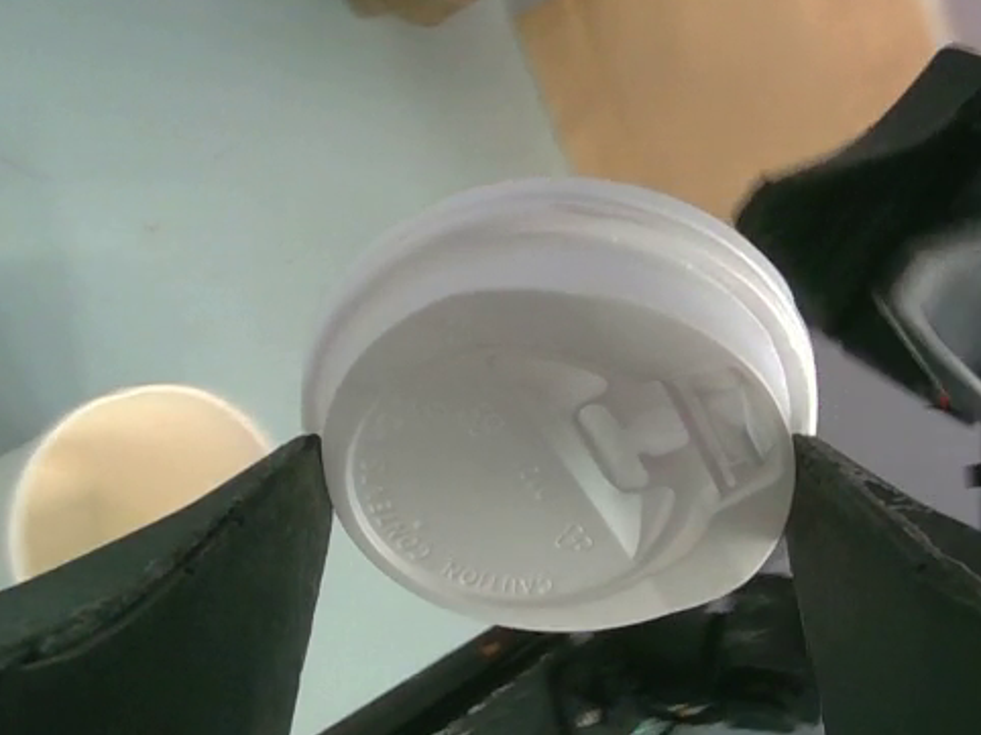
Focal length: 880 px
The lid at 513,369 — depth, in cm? 12.9
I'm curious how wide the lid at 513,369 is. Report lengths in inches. 3.0
